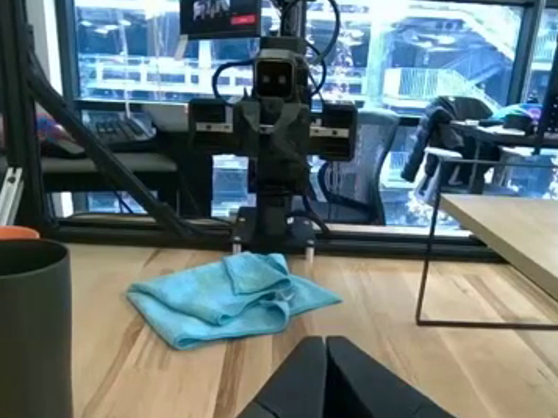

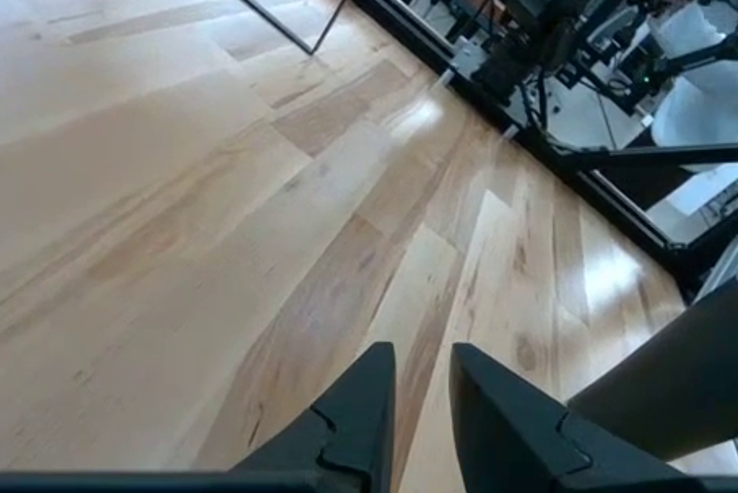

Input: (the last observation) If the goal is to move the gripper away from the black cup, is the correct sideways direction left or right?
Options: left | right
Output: left
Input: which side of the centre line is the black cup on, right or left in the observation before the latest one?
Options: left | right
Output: left
